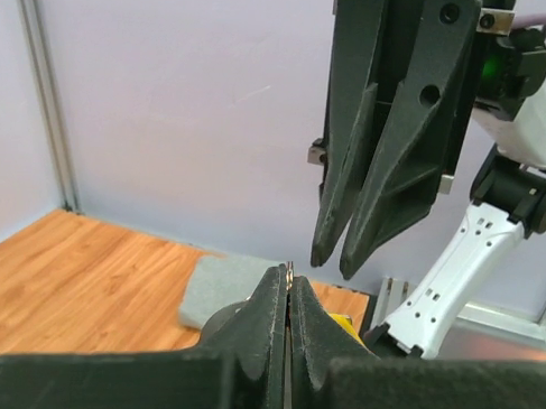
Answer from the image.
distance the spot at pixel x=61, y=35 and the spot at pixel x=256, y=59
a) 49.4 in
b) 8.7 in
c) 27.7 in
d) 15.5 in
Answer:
d
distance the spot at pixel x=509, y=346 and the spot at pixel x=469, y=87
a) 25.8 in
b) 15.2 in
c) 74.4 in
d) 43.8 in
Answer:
a
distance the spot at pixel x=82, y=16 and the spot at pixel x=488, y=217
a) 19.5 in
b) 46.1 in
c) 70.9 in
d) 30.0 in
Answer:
d
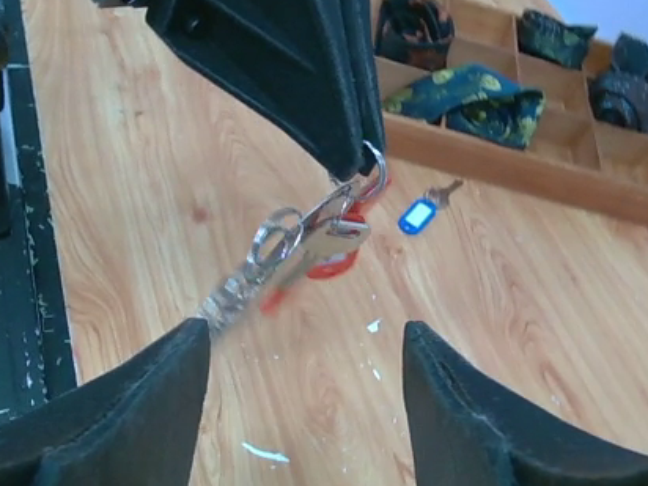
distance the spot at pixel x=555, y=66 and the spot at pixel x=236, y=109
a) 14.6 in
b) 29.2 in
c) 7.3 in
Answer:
a
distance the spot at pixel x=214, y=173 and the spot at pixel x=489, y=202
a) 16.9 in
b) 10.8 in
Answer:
b
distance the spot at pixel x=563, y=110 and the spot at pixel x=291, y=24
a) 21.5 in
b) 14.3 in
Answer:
a
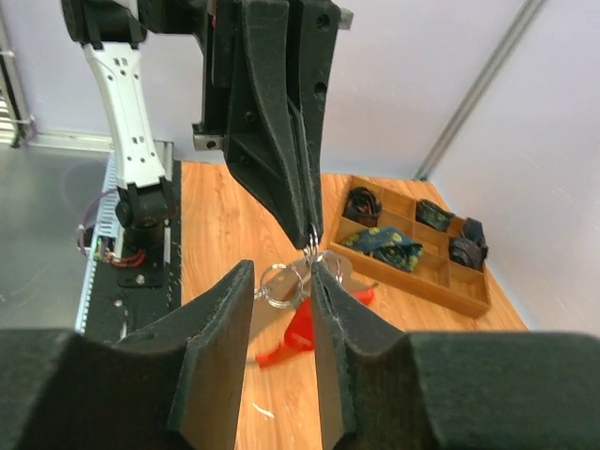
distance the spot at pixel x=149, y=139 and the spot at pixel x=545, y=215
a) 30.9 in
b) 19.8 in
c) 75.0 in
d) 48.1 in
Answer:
a
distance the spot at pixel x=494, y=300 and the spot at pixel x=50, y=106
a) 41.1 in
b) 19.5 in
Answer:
a
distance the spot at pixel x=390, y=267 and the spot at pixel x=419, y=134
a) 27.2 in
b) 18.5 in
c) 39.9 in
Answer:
b
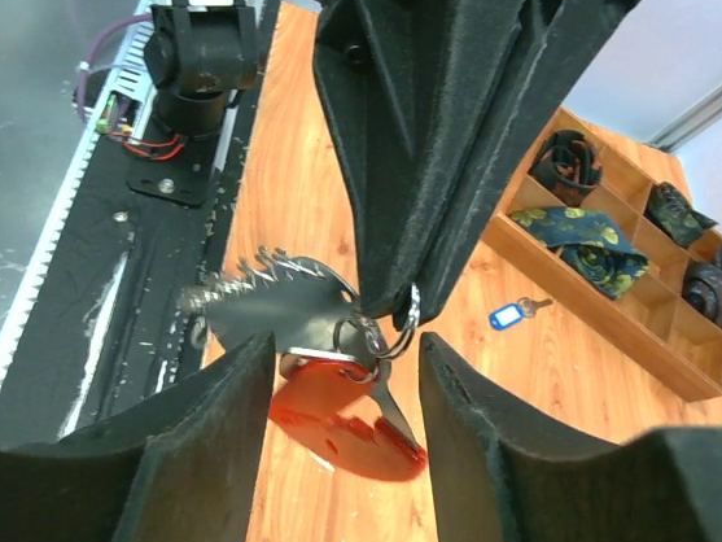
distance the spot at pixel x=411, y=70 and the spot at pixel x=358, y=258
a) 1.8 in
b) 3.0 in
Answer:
a
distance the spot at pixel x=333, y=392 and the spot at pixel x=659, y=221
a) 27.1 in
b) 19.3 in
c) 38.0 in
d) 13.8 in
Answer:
a
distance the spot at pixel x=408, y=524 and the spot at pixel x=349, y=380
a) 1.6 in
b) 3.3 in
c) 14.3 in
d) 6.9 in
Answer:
c
